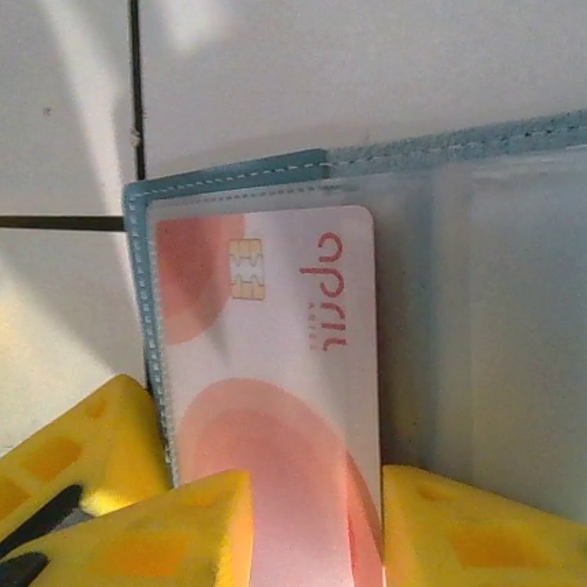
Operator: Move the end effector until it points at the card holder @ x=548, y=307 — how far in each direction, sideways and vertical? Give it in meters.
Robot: right by 0.032, up by 0.038
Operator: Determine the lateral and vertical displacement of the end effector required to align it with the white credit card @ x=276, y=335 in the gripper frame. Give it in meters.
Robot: left by 0.007, up by 0.024
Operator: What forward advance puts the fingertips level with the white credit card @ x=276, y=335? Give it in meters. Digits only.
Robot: 0.014
